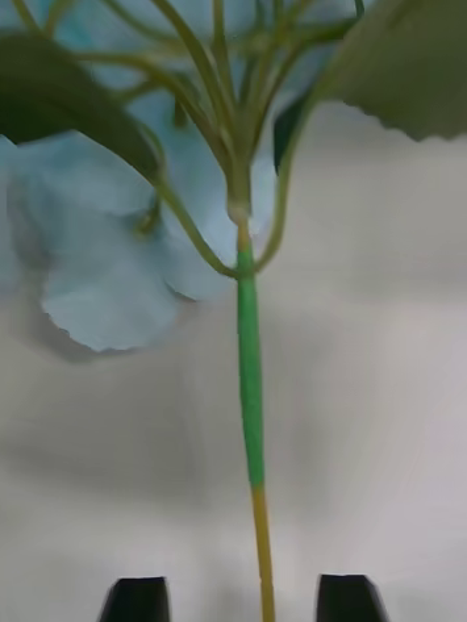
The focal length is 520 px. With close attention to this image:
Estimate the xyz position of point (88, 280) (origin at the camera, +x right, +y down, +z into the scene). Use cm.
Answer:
(-3.6, -0.7, 12.9)

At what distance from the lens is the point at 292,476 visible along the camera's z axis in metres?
0.130

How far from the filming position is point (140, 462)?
0.136 meters

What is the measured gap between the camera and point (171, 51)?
0.442 feet

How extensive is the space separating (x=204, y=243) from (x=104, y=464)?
2.54 inches

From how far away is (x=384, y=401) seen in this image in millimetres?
129

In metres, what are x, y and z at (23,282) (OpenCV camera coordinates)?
(-0.058, -0.008, 0.142)

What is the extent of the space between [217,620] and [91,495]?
0.046 meters

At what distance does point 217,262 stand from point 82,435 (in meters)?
0.060

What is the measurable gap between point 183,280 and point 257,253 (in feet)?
0.066

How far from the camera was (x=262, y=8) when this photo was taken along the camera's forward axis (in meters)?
0.133

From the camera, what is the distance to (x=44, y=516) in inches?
5.42

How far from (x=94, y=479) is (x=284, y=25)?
0.128 meters

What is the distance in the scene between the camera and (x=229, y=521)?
0.131 metres

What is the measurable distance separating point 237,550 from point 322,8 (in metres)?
0.139

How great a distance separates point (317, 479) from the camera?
0.129 metres

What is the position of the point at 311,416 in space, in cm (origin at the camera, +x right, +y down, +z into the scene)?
(2.0, 2.7, 13.1)

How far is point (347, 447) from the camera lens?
129mm
